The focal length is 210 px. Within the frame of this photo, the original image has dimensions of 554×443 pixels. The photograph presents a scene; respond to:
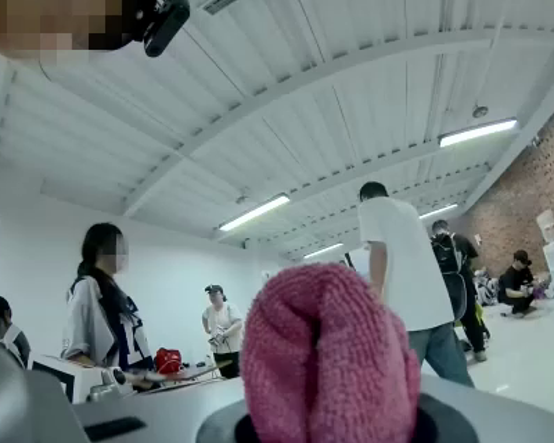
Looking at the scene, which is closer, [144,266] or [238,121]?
[238,121]

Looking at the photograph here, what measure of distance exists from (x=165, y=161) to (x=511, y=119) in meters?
4.243

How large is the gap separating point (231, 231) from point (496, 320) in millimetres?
4834

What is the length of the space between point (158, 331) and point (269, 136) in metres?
2.783

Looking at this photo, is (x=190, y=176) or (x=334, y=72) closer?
(x=334, y=72)

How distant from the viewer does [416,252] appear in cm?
86.1

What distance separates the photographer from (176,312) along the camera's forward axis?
288.2 cm

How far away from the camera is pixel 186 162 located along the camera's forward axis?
7.590 feet

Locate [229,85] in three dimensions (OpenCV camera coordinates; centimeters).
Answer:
(-46.7, -119.8, 179.6)

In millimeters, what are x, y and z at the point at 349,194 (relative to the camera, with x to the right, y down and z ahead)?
(1394, -563, 3947)

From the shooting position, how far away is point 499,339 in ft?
4.052

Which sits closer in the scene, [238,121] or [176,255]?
[238,121]

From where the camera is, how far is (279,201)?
112.94 inches

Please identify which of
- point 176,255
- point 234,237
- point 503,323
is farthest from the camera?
point 234,237

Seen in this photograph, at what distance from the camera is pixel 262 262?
524.3 centimetres

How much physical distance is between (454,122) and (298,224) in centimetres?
366.2

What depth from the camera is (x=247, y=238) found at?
504.6 cm

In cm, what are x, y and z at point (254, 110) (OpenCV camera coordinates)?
(-23.8, -100.2, 188.5)

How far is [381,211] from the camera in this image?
3.270 feet

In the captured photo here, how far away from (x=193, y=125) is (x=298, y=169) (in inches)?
59.05

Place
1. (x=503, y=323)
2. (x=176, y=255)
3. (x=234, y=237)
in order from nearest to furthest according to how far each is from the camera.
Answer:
(x=503, y=323)
(x=176, y=255)
(x=234, y=237)

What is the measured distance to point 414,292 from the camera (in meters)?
0.777

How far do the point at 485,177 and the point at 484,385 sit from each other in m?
4.587
